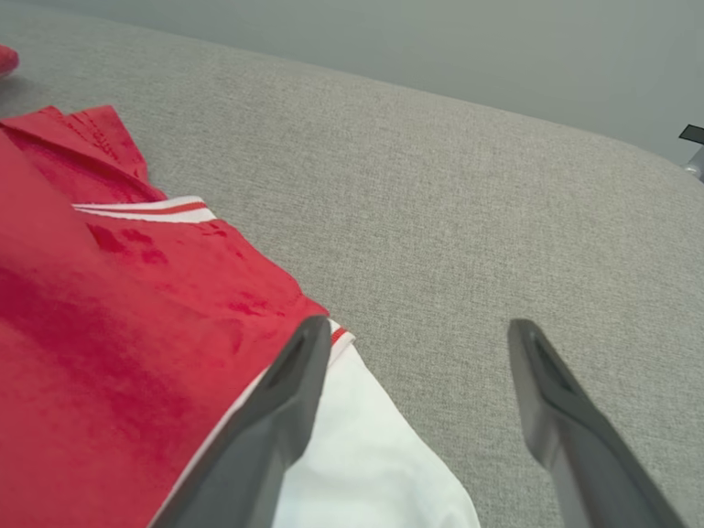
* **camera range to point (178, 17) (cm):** 58.0
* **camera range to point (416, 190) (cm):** 27.3
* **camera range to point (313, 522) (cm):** 15.8
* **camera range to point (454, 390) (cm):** 19.4
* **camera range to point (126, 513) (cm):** 14.5
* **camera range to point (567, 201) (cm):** 29.0
